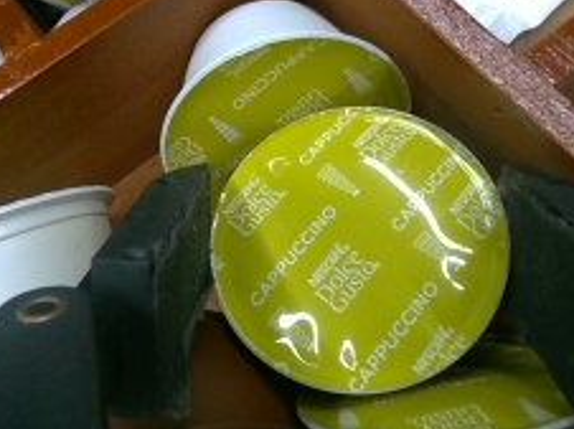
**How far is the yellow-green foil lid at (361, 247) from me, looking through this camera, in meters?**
It's 0.089 meters away.

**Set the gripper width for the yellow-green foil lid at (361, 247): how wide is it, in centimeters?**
Approximately 4.5 centimeters.

